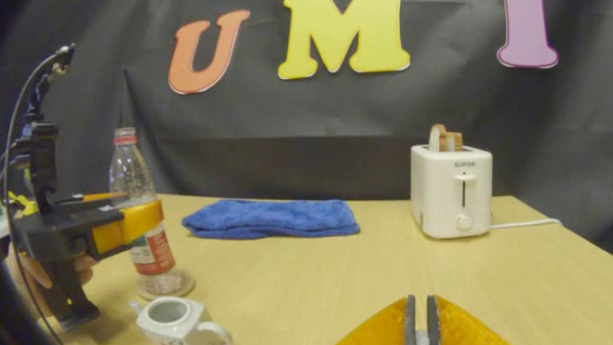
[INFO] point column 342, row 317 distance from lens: 30.5 cm.
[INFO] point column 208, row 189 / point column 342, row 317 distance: 77.6 cm.
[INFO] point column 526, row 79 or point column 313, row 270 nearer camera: Point column 313, row 270.
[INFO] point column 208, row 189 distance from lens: 98.2 cm.
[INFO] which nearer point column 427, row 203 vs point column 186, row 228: Point column 427, row 203.
